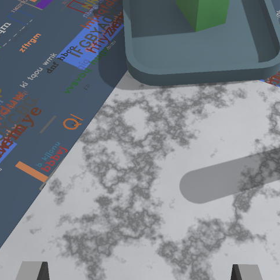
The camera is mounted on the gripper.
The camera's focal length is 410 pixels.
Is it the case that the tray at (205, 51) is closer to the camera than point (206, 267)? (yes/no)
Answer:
No
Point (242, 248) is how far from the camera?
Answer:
30.2 centimetres
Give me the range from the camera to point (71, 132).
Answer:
36.6 centimetres
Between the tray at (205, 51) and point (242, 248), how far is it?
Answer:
20.1 centimetres
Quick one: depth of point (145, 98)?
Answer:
38.4 centimetres
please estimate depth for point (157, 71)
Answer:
38.0 centimetres
